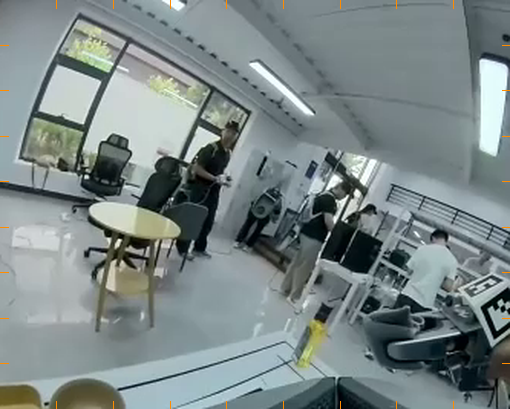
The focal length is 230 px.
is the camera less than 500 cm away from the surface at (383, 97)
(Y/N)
Y

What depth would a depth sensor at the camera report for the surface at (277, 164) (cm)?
518 cm

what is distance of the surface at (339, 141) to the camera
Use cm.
478 cm

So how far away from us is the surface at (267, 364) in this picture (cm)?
54 cm

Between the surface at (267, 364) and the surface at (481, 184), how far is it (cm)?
415 cm

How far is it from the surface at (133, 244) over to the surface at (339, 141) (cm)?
420 cm

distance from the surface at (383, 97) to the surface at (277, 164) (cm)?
278 cm

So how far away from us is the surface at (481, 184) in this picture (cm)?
260 cm

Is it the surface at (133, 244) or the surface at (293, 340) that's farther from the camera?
The surface at (133, 244)

